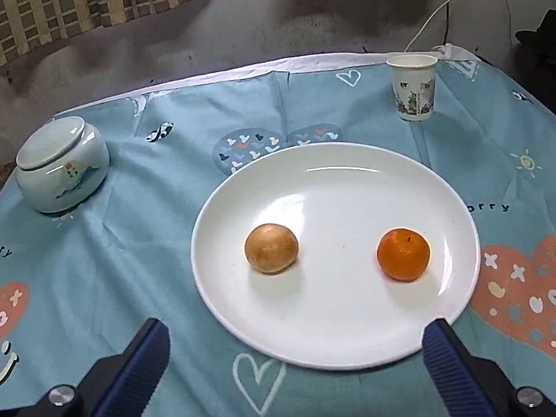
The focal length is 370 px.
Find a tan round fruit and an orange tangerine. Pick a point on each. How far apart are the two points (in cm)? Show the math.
Tan round fruit: pixel (271, 248), depth ≈ 30.3 cm
Orange tangerine: pixel (403, 254), depth ≈ 28.5 cm
Difference across the image ≈ 10.7 cm
Depth difference = 30.3 − 28.5 = 1.8 cm
Distance = √(difference across the image² + depth difference²) = √(10.7² + 1.8²) = 10.9 cm
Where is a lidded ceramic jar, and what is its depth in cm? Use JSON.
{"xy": [62, 164], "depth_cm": 36.8}
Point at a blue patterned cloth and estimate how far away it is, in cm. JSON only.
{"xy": [87, 262], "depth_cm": 34.2}
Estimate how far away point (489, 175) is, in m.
0.389
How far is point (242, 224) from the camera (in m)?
0.356
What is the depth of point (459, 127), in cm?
45.9
